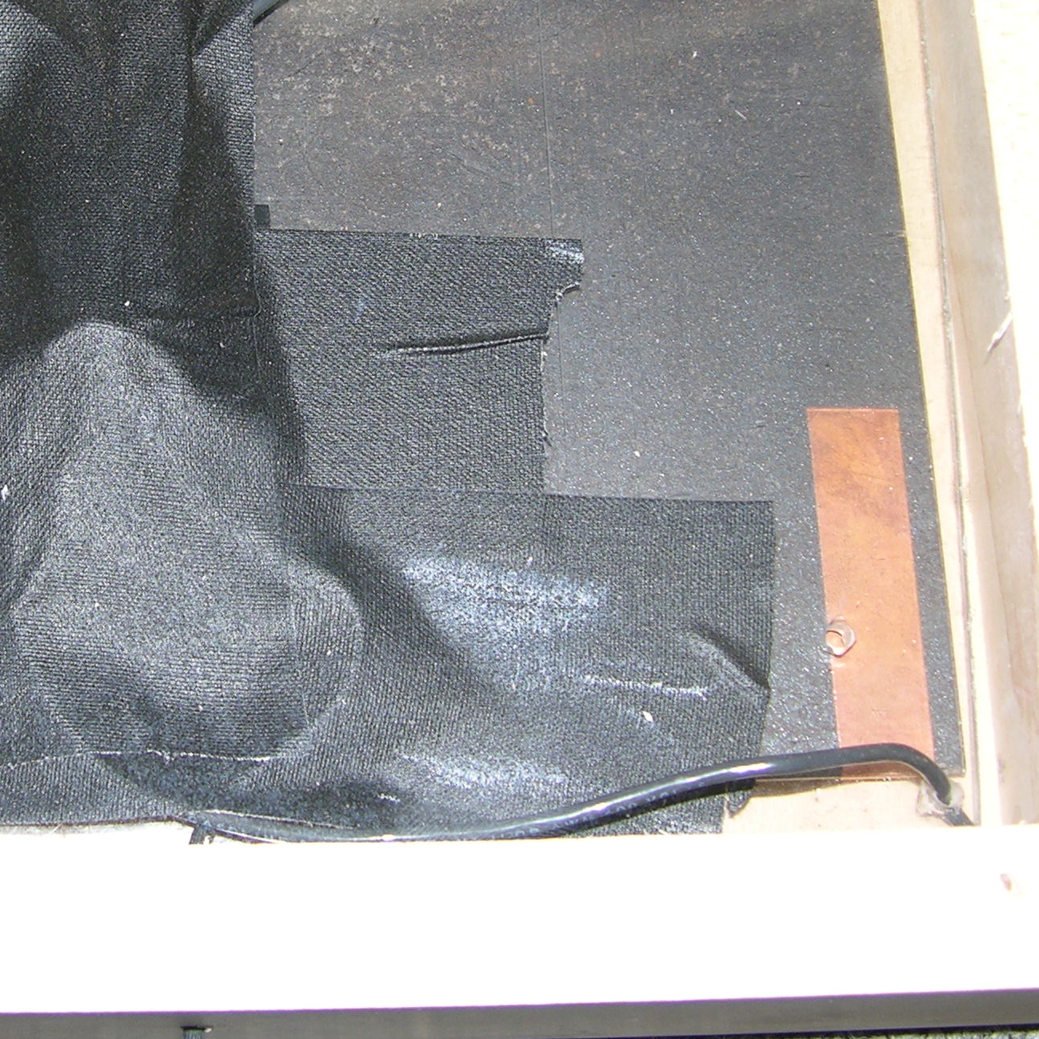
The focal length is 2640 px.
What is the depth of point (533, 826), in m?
0.352
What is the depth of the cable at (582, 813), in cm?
35.7
